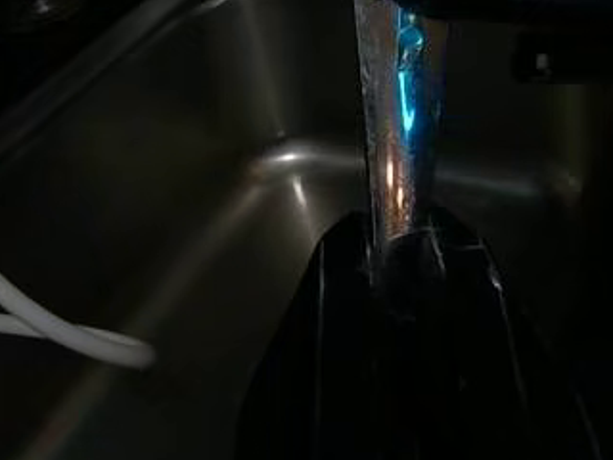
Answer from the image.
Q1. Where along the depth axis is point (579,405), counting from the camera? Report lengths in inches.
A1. The depth is 3 in.

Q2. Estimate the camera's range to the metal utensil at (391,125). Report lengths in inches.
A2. Roughly 3 in.

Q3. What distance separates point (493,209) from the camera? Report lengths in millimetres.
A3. Around 636 mm.

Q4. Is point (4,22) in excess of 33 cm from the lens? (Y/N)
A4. Y

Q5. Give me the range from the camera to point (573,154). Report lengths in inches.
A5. About 24 in.

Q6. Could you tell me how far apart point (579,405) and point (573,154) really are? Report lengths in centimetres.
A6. It comes to 58 cm.

